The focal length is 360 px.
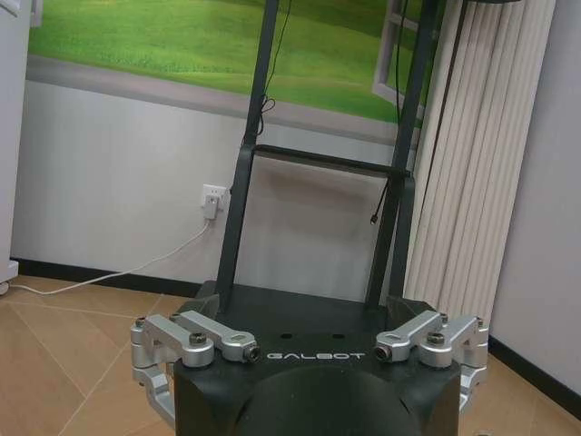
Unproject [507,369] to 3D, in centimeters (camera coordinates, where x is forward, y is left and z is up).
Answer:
(118.8, -75.1, -50.1)

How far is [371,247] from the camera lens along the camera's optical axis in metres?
1.39

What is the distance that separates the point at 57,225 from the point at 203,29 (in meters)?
0.88

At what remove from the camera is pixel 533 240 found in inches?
46.90

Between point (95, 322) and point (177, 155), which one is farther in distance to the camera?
point (177, 155)

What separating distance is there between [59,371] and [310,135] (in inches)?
40.57

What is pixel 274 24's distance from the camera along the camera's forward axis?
113.9cm

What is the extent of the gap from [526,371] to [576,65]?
0.99 meters

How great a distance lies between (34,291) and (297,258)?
905 mm

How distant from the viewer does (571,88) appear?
1130 millimetres

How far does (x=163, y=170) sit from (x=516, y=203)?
4.234ft

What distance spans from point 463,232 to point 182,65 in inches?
45.44

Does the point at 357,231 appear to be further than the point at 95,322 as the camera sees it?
Yes

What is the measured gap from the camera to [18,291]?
1146 mm

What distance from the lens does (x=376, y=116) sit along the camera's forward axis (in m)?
1.32

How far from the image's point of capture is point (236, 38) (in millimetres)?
1244

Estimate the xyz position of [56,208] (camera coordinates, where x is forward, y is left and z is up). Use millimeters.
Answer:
(1271, 828, 46)

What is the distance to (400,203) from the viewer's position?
1104 millimetres

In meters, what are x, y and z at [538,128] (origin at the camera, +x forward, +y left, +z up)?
(1.227, -0.884, 0.324)

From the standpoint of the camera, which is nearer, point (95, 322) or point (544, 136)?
point (95, 322)

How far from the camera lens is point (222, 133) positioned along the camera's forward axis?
4.216ft
